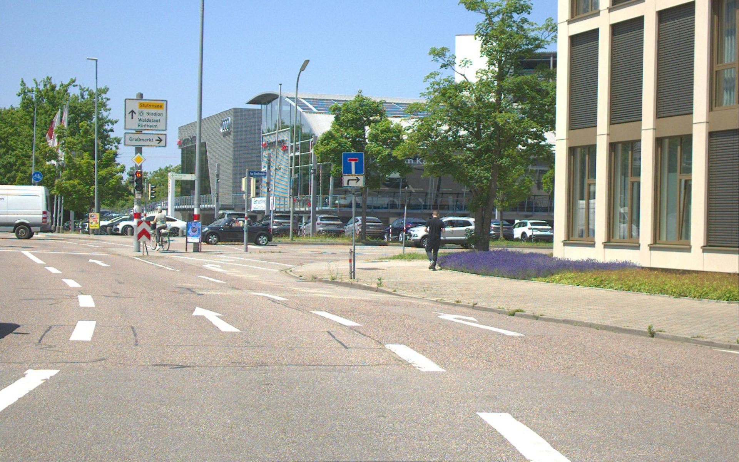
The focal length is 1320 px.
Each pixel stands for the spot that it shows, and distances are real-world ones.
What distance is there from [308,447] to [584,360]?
6694 millimetres

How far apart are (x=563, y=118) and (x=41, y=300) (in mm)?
34262

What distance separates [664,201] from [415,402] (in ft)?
91.2

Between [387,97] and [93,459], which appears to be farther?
[387,97]

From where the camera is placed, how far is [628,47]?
3947 cm

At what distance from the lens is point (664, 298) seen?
26341 mm

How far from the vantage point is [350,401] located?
10314mm

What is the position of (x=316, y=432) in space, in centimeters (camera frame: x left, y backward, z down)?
(34, -871, 135)

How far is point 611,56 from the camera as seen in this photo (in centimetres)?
3996

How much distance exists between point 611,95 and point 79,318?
2537 cm

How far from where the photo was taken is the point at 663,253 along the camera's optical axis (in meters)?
36.9

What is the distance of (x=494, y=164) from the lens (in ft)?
175

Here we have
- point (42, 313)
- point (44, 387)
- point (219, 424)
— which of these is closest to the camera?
point (219, 424)

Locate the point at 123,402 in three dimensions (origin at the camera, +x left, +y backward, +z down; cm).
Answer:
(183, -991, 132)

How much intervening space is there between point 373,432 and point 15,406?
108 inches

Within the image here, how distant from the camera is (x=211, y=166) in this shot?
2172 inches

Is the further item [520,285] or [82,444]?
[520,285]

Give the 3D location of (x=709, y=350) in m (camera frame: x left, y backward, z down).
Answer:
(-4.22, -16.26, 1.51)

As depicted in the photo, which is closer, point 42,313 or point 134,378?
point 134,378

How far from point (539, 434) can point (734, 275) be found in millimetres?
22906

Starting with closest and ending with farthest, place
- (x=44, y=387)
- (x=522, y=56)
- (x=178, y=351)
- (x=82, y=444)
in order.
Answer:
(x=82, y=444) → (x=44, y=387) → (x=178, y=351) → (x=522, y=56)

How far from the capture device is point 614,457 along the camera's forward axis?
8053 millimetres

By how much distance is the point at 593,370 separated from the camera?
13391 millimetres
